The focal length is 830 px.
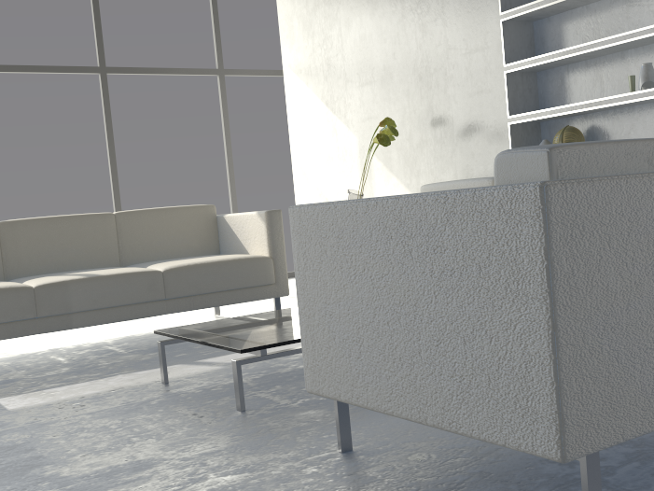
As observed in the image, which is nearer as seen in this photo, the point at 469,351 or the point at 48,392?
the point at 469,351

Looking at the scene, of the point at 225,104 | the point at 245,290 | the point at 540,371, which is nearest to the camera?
the point at 540,371

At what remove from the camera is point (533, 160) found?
4.48ft

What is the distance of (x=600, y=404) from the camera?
1296 millimetres

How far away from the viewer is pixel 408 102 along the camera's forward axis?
15.6ft

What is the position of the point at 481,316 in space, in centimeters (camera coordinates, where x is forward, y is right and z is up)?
(138, 26, -12)

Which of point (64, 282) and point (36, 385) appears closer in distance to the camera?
point (36, 385)

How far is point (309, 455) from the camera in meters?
1.97

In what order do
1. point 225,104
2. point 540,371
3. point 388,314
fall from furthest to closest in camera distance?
point 225,104
point 388,314
point 540,371

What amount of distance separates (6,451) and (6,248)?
1986 mm

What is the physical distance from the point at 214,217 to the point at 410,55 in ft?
4.69

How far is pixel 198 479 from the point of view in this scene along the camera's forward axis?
187cm

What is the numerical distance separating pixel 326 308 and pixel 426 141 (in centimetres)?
297

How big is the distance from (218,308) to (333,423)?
106 inches

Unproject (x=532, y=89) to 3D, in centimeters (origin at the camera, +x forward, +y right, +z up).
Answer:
(415, 104, 79)

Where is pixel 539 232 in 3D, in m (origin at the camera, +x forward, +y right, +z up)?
(1.25, 0.32, 0.02)

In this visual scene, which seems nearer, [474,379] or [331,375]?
[474,379]

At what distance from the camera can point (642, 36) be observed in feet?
11.1

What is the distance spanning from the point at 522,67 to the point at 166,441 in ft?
8.55

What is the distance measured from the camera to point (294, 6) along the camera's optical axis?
5704 mm

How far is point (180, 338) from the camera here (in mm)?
2833

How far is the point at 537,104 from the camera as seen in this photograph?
4168 mm

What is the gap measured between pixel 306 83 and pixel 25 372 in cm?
292
